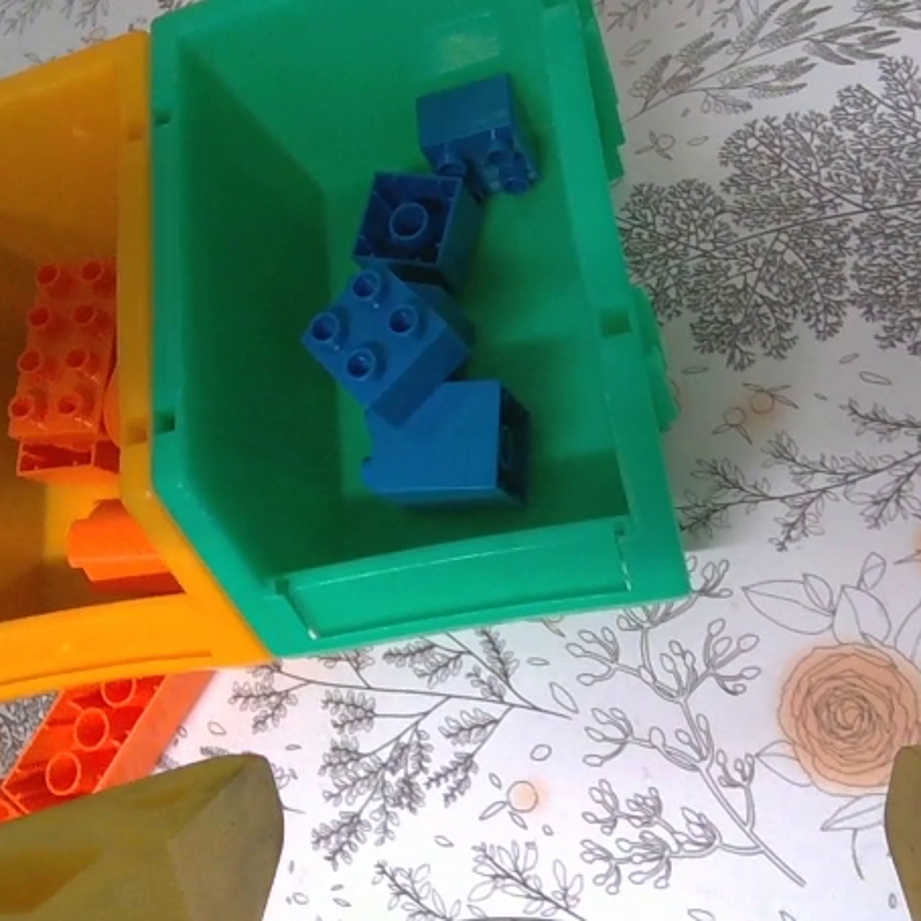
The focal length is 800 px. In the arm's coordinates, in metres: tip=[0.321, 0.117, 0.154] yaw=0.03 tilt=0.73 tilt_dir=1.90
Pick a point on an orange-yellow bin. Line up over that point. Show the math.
Orange-yellow bin: at (33, 161)
Where the gripper would land: (703, 728)
Offset right in the image ≈ -0.197 m
Offset up in the image ≈ 0.176 m
Image right, in the arm's axes = (cos(yaw), sin(yaw)) = (cos(0.03), sin(0.03)) = (1.000, 0.030)
Image up, in the arm's axes = (-sin(yaw), cos(yaw)) = (-0.030, 1.000)
Move = offset right * image right + offset up * image up = -0.197 * (1.000, 0.030) + 0.176 * (-0.030, 1.000) = (-0.202, 0.170) m
New position = tip + move = (0.321, 0.117) + (-0.202, 0.170) = (0.119, 0.287) m
Distance to move = sqrt((-0.202)^2 + 0.170^2) = 0.264 m
Lined up before the move (within 0.02 m)? 0.264 >= 0.02, so no
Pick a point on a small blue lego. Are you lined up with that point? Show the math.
Small blue lego: at (471, 122)
Where the gripper would land: (703, 728)
Offset right in the image ≈ -0.057 m
Offset up in the image ≈ 0.180 m
Image right, in the arm's axes = (cos(yaw), sin(yaw)) = (cos(0.03), sin(0.03)) = (1.000, 0.030)
Image up, in the arm's axes = (-sin(yaw), cos(yaw)) = (-0.030, 1.000)
Move = offset right * image right + offset up * image up = -0.057 * (1.000, 0.030) + 0.180 * (-0.030, 1.000) = (-0.062, 0.178) m
New position = tip + move = (0.321, 0.117) + (-0.062, 0.178) = (0.259, 0.295) m
Distance to move = sqrt((-0.062)^2 + 0.178^2) = 0.188 m
Lined up (within 0.02 m)? 0.188 >= 0.02, so no
